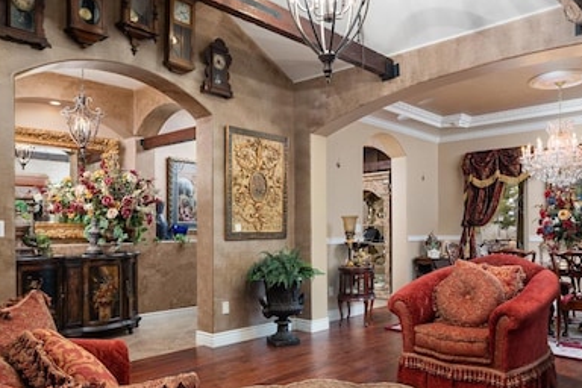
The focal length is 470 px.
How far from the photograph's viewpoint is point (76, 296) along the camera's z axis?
185 inches

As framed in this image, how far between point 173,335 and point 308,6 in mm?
4034

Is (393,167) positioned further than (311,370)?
Yes

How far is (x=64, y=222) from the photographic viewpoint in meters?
5.88

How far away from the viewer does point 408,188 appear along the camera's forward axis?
735 cm

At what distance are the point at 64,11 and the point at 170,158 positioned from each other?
11.2ft

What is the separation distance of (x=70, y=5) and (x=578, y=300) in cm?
511

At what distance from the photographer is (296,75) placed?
5.45m

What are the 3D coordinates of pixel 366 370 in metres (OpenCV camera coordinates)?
(0.62, 1.46, 3.77)

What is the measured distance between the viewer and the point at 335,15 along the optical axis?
7.45 ft

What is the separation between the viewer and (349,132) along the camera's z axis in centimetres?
645

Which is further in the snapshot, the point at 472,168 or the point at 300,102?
the point at 472,168

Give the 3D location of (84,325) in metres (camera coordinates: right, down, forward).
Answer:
(-2.05, 1.31, 4.71)

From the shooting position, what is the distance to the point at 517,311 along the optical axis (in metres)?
2.95

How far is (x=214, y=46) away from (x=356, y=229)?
117 inches

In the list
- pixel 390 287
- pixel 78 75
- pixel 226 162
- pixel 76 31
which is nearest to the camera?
pixel 76 31

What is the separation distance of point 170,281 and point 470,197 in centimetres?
485

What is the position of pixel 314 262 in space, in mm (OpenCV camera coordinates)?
(275, 790, 5290)

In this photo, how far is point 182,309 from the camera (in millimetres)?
6679

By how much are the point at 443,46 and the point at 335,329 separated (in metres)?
3.21

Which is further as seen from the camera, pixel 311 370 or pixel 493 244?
pixel 493 244

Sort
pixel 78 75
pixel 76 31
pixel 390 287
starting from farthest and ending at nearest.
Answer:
1. pixel 390 287
2. pixel 78 75
3. pixel 76 31

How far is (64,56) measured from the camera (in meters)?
3.78
